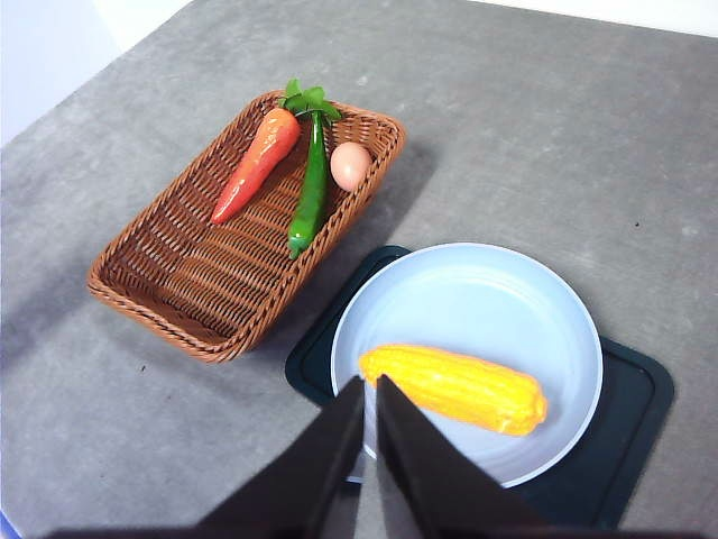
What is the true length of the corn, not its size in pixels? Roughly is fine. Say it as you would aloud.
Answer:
five inches
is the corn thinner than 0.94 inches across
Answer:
no
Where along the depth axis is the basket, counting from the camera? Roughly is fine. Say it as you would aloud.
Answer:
nineteen inches
